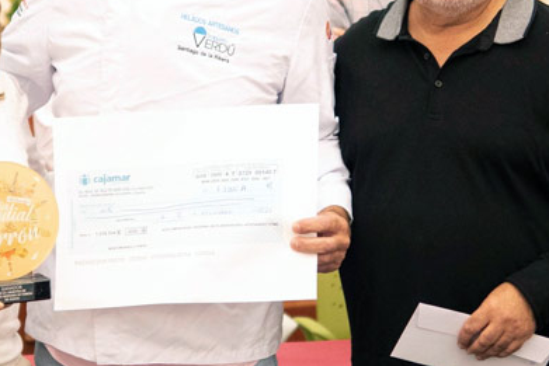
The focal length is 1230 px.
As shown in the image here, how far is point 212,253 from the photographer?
1.95 m

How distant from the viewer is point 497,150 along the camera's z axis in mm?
1947

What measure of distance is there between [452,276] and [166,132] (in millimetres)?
509

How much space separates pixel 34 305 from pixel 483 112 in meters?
0.80

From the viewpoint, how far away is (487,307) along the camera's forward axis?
1.91 m

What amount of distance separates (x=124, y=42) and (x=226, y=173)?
27 cm

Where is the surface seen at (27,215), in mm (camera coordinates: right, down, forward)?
(-367, 48, 1808)

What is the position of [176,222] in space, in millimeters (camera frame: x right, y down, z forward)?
(-156, 63, 1948)

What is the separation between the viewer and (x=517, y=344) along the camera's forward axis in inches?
75.7

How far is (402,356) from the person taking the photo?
1.99 meters

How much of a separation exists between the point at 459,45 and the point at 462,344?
1.58 feet

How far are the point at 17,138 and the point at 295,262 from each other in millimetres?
487

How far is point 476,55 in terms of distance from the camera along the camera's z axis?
200 centimetres

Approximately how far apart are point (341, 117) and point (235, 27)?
258 mm

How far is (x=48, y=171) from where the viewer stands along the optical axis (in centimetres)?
205

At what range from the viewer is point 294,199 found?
77.9 inches

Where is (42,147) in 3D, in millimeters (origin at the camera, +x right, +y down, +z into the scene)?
(-390, -59, 2047)

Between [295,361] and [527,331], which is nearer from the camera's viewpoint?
[527,331]

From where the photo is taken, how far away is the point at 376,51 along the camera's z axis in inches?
82.6

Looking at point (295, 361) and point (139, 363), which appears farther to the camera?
point (295, 361)

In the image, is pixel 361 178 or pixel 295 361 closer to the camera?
pixel 361 178
